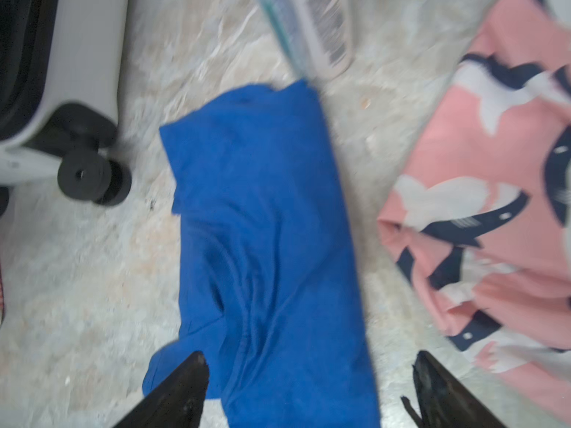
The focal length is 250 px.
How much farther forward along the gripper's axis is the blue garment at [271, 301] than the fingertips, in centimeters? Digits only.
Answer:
10.8
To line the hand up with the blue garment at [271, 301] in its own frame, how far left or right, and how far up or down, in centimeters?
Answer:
left by 2.7, down by 7.2
